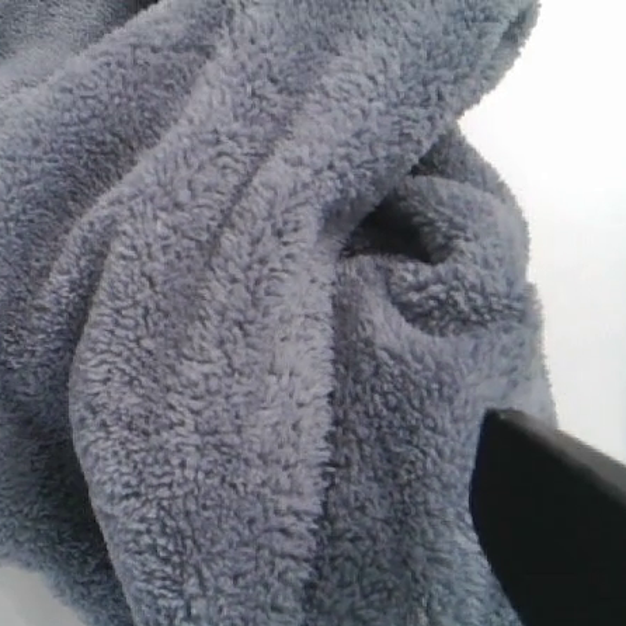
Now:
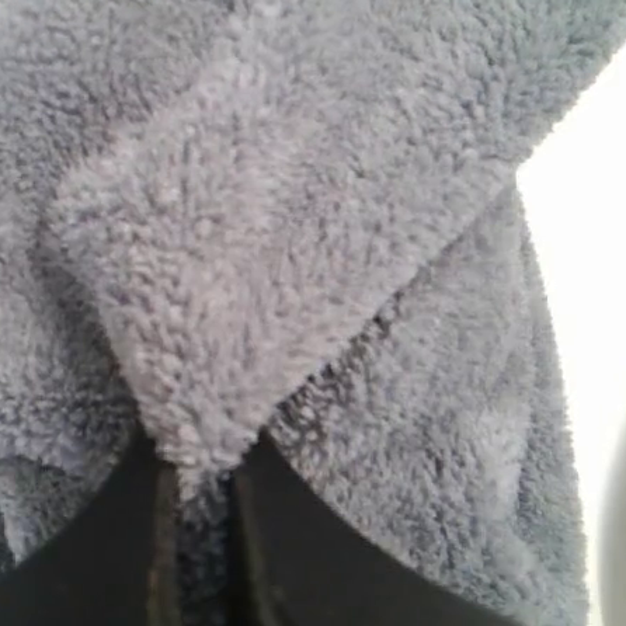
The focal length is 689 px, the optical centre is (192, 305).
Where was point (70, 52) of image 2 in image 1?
[101, 111]
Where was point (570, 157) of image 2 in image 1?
[549, 131]
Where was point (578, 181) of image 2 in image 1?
[561, 150]
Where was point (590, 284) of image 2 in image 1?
[589, 237]
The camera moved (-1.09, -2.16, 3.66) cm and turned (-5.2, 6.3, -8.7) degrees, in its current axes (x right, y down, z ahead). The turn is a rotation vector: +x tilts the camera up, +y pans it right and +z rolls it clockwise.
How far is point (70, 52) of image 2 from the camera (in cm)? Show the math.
Match in image 1: (101, 111)
Lens distortion: small
Without the rotation = (101, 111) rotated by (5.2, -6.3, 8.7) degrees = (56, 19)
Shift in y = 19 − 52 = -33 px
Pixels from centre = 19 − 305 = -286 px
Depth = (focal length × move down − pixels from centre × move ahead) ÷ shift = (689 × (-2.16) − (-286) × 3.66) ÷ (-33) = (-1488.24 − (-1046.76)) ÷ (-33) = -441.48 ÷ (-33) = 13.4 cm
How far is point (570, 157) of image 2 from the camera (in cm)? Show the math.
Match in image 1: (549, 131)
Lens distortion: small
Without the rotation = (549, 131) rotated by (5.2, -6.3, 8.7) degrees = (491, 123)
Shift in x = 491 − 570 = -79 px
Pixels from centre = 491 − 192 = 299 px
Depth = (focal length × move right − pixels from centre × move ahead) ÷ shift = (689 × (-1.09) − 299 × 3.66) ÷ (-79) = (-751.01 − 1094.34) ÷ (-79) = -1845.35 ÷ (-79) = 23.4 cm
